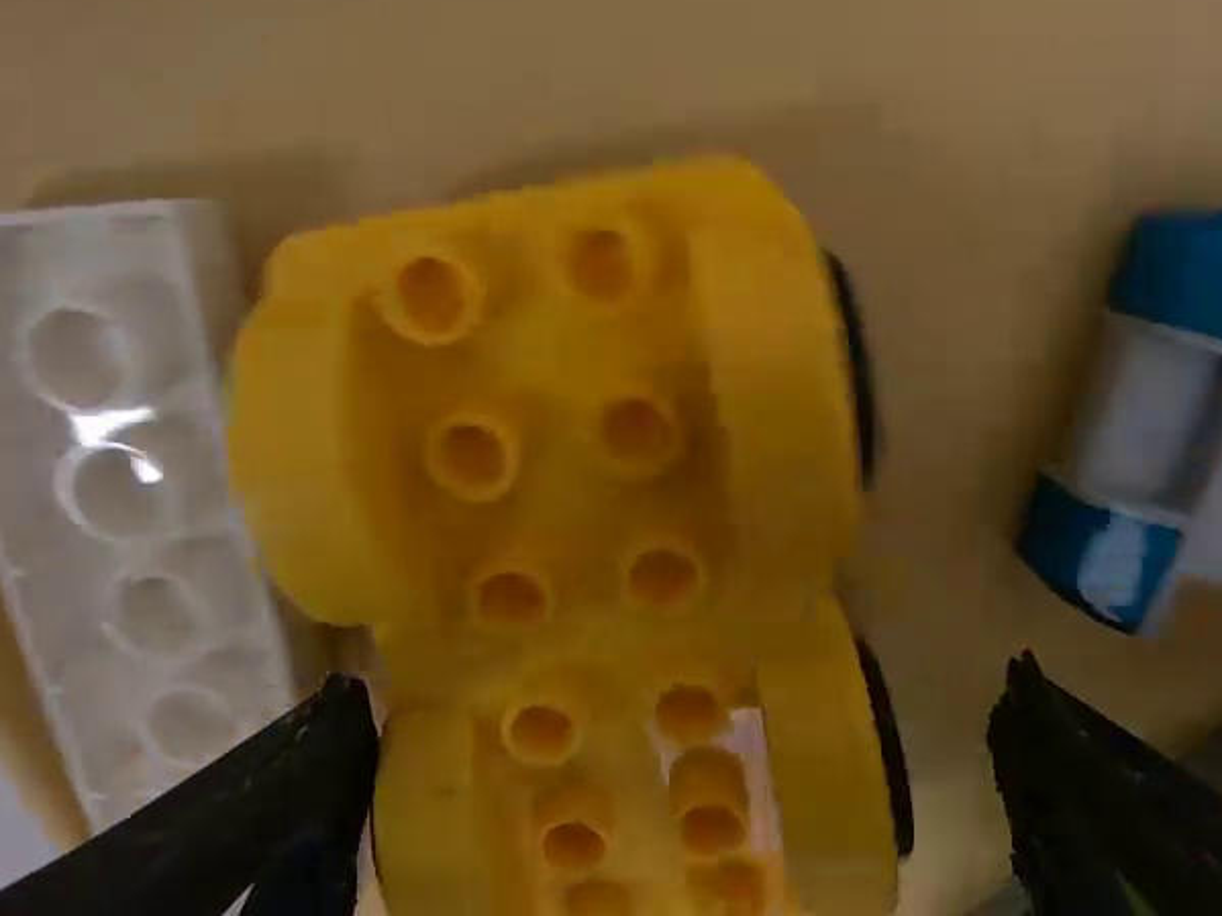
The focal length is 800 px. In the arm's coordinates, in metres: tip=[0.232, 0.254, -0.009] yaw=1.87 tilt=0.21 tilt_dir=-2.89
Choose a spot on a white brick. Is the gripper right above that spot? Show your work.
White brick: pixel (156, 509)
Going straight down, the gripper lands at: (674, 723)
Error right in the image ≈ -0.059 m
Error up in the image ≈ 0.026 m
Image right, in the arm's axes = (cos(yaw), sin(yaw)) = (cos(1.87), sin(1.87)) = (-0.295, 0.956)
Image up, in the arm's axes = (-sin(yaw), cos(yaw)) = (-0.956, -0.295)
Move = error right × image right + error up × image up = -0.059 × (-0.295, 0.956) + 0.026 × (-0.956, -0.295) = (-0.007, -0.064) m
New position = tip + move = (0.232, 0.254) + (-0.007, -0.064) = (0.225, 0.190) m
Length of the move = √((-0.007)² + (-0.064)²) = 0.064 m
Lined up (within 0.02 m)? 0.064 ≥ 0.02, so no
